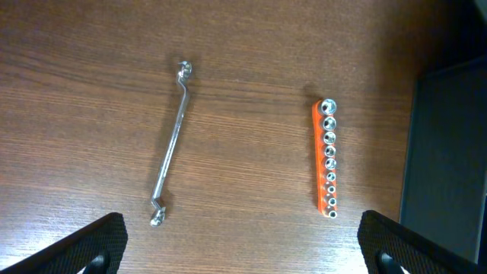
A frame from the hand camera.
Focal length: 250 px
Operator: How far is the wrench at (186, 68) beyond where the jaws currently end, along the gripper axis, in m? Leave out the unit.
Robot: 0.177
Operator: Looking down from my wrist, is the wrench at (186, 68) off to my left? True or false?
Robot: true
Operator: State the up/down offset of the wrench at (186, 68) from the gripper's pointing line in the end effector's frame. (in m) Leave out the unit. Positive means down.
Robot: -0.027
